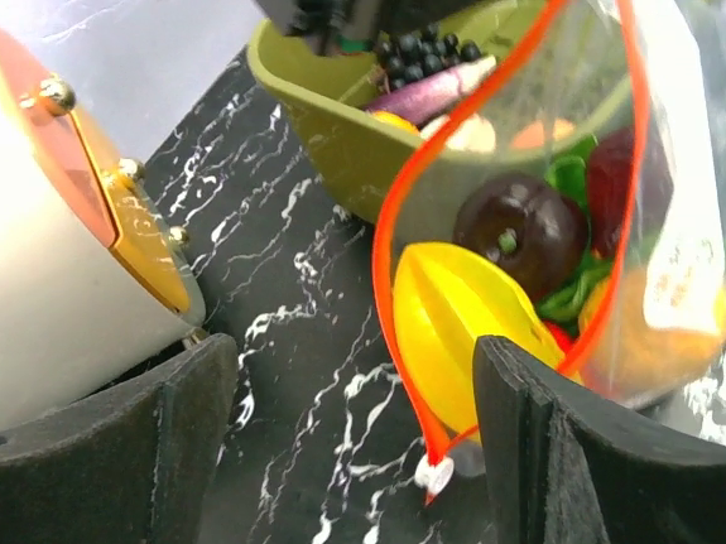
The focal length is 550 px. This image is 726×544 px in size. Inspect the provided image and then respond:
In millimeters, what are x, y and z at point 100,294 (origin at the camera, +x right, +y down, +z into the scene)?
(-153, 13, 324)

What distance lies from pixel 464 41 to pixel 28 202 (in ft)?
1.549

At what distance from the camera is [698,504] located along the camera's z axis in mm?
51

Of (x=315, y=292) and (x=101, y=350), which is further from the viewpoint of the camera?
(x=315, y=292)

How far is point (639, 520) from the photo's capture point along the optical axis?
63 mm

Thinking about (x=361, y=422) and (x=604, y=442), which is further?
(x=361, y=422)

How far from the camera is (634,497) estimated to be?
2.52 inches

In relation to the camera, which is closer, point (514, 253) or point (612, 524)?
point (612, 524)

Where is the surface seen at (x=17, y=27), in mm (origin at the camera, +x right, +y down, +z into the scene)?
(-322, -228, 522)

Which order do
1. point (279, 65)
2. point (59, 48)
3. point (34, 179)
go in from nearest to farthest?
point (34, 179) → point (279, 65) → point (59, 48)

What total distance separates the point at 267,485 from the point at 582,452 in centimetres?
35.6

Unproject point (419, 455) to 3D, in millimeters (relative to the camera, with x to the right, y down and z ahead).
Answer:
(40, 130, 384)

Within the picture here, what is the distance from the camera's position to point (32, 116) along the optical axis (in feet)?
1.014

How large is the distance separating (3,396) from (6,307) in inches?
2.82

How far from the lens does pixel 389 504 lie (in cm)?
37.0

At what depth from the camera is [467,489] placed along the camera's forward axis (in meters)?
0.364

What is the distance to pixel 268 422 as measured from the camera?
1.392 feet

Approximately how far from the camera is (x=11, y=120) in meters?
0.288

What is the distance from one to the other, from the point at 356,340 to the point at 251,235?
163 millimetres

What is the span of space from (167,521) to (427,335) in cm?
14.2

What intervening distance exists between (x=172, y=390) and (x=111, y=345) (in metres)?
0.283

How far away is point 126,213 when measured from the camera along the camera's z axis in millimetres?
359

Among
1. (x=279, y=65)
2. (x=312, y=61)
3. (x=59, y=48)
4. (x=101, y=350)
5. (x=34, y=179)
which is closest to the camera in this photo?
(x=34, y=179)
